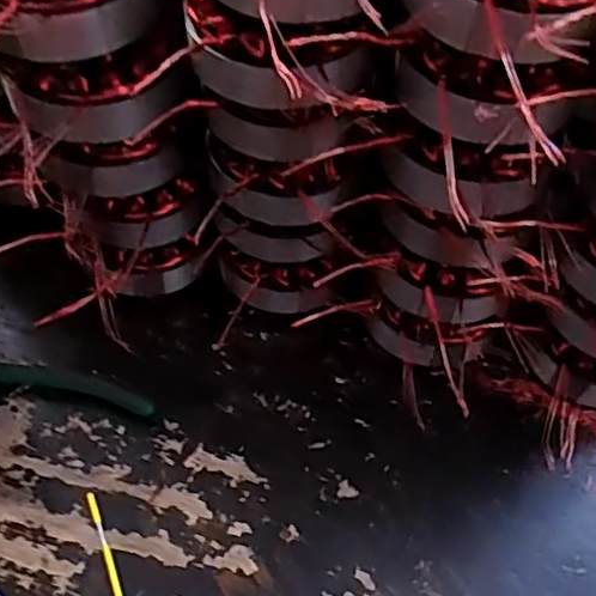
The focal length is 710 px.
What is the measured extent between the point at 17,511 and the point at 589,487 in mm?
317

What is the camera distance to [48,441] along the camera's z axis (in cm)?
39.7

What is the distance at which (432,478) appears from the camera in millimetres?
397

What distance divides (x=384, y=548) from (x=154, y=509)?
0.413ft

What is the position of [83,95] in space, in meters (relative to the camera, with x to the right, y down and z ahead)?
(-0.100, -0.091, 0.351)

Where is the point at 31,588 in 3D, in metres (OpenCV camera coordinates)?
(-0.133, 0.146, 0.340)

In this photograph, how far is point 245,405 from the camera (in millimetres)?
421

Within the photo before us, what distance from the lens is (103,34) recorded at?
1.152ft

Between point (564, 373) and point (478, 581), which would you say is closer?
point (478, 581)

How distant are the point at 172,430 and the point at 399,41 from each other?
0.233m

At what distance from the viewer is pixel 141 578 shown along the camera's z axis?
13.71 inches

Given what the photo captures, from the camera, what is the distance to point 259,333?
0.458 metres

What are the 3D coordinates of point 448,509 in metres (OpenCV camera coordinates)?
(0.084, 0.119, 0.386)

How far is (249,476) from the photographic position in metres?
0.390

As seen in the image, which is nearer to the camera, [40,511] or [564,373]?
[40,511]

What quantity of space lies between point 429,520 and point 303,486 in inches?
2.84

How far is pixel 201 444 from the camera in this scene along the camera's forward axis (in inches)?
15.86

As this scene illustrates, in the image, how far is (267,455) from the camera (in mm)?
400

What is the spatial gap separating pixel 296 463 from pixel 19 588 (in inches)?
6.21

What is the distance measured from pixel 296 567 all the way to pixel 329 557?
0.019m
